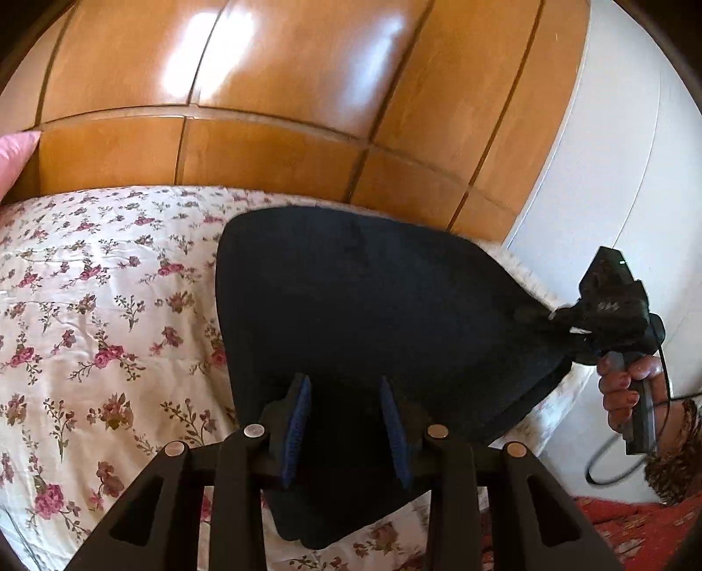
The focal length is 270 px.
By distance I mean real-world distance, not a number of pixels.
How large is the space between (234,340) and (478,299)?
0.676 feet

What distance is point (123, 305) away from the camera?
0.165 m

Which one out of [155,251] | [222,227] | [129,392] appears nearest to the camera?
[129,392]

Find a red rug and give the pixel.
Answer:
(636, 527)

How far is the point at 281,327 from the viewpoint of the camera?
157 millimetres

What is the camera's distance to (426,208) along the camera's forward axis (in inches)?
28.24

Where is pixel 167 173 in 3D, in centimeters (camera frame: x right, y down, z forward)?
(-34.2, -24.9, 38.7)

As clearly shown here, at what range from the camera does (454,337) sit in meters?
0.187

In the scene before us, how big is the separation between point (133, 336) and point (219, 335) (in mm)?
70

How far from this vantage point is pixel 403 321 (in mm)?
186

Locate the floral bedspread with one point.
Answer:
(101, 316)

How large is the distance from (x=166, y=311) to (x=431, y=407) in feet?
0.666

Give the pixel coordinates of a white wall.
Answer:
(614,176)

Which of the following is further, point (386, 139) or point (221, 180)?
point (386, 139)

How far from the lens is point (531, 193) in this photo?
85.2cm

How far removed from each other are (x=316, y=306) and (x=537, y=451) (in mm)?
275

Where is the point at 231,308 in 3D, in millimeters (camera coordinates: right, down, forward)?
(-73, 3, 160)

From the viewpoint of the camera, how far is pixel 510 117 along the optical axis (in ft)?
1.889

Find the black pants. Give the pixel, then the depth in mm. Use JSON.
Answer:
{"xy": [360, 308], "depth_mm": 184}

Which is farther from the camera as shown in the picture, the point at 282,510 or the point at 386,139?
the point at 386,139

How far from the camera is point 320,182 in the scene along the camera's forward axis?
21.52 inches
